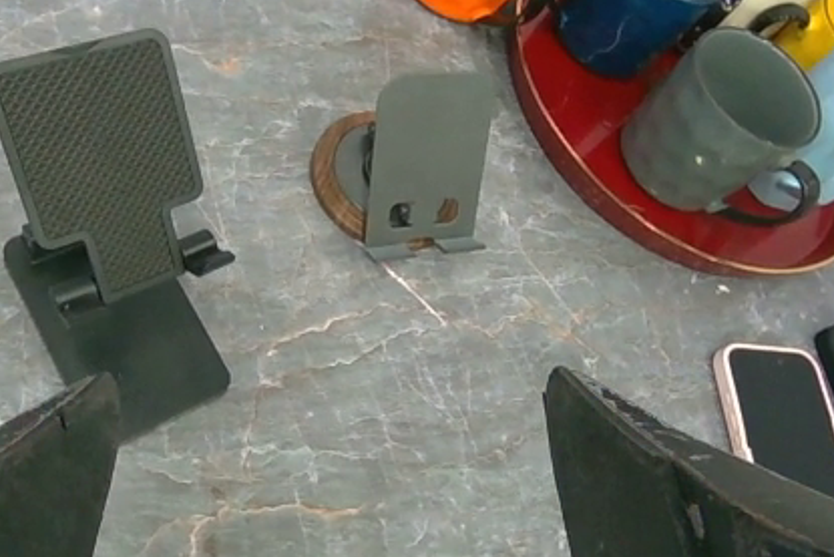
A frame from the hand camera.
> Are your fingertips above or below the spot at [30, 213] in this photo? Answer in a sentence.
In the photo, the fingertips are below the spot at [30, 213].
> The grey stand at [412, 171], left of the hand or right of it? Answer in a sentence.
With the gripper as reference, the grey stand at [412, 171] sits to the right.
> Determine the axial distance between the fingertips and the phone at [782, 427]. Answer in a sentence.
The forward offset of the phone at [782, 427] from the gripper's fingertips along the gripper's pointing direction is 155 millimetres.
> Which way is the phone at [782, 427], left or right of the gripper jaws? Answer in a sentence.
Relative to the gripper, the phone at [782, 427] is on the right.
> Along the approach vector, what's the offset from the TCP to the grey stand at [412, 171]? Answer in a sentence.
Ignoring sideways offset, the grey stand at [412, 171] is ahead of the fingertips along the gripper's axis by 233 millimetres.
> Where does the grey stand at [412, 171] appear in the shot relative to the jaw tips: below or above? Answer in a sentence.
The grey stand at [412, 171] appears above the jaw tips in the shot.
